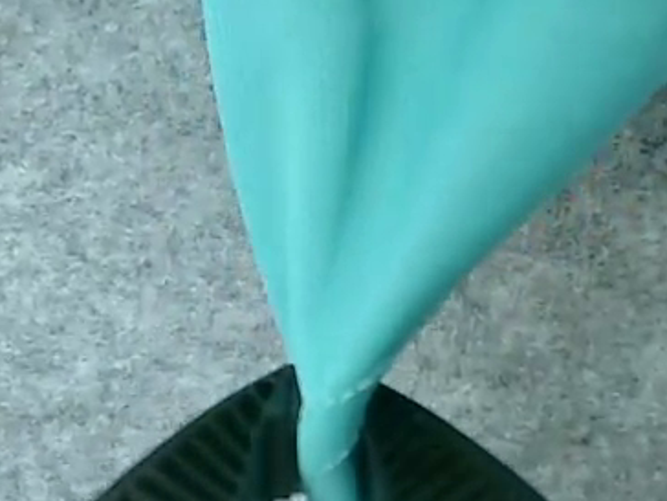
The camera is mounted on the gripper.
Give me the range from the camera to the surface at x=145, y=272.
7.2 inches.

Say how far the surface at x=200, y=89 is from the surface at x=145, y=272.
1.7 inches.

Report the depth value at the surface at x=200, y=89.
6.5 inches.

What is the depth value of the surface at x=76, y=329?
7.4 inches.

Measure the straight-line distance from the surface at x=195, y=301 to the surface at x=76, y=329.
1.1 inches.

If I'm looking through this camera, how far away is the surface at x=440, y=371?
7.5 inches.

